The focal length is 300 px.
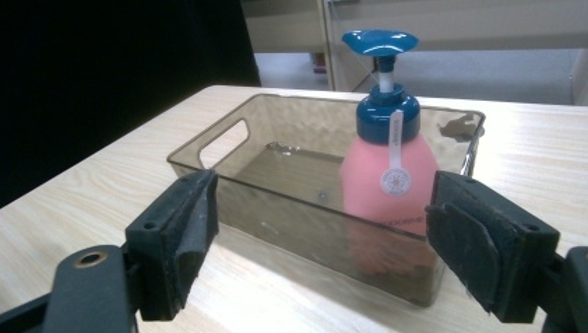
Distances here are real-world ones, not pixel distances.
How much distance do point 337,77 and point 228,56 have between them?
63.7cm

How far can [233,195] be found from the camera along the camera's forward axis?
0.27 meters

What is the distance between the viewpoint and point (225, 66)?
151.2 cm

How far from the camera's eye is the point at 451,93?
1.75 meters

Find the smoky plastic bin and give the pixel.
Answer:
(229, 146)

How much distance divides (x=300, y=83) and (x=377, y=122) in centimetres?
217.3

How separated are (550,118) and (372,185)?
31.3 cm

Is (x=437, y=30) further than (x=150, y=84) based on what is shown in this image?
Yes

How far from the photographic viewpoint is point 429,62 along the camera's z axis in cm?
215.2

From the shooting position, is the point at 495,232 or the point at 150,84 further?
the point at 150,84

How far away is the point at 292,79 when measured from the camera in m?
2.37

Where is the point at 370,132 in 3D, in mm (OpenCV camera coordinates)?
(46, -20, 180)

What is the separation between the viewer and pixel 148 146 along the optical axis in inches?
20.39

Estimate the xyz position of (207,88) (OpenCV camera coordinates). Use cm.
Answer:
(-19.7, -17.7, 69.2)

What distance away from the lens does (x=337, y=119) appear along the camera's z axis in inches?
13.94

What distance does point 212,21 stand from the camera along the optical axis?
1378mm

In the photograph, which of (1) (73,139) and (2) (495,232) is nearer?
(2) (495,232)

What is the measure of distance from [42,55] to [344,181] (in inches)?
42.12
